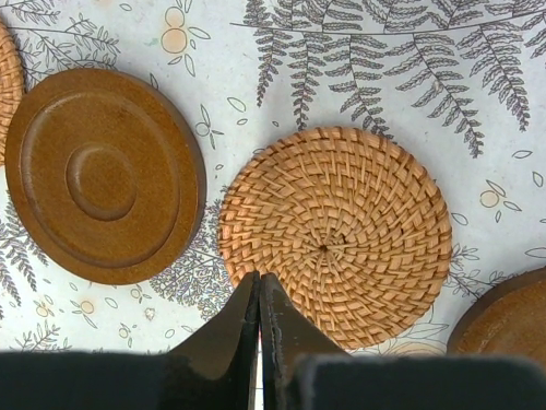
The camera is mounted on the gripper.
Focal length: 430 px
The z-distance from the camera to the surface at (x=502, y=81) is 17.2 centimeters.
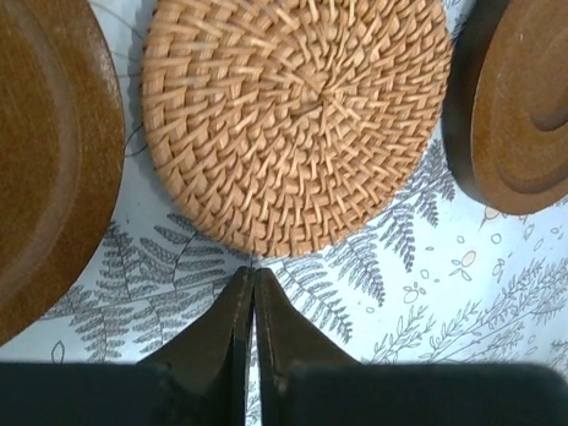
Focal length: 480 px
The z-distance from the camera to the surface at (x=93, y=162) is 10.1 centimeters.
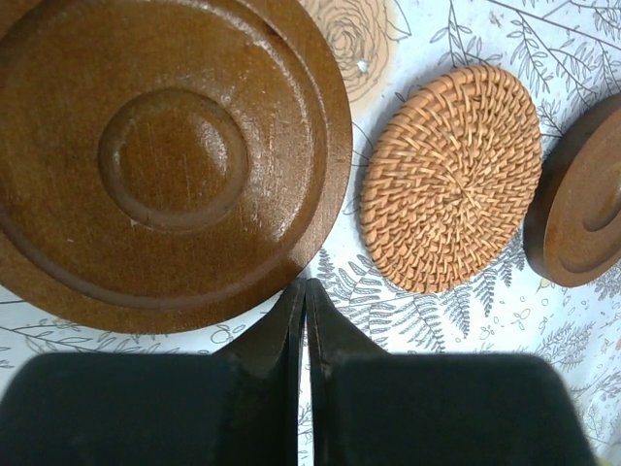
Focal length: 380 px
The z-distance from the camera to the surface at (x=81, y=253) is 10.4 centimeters.
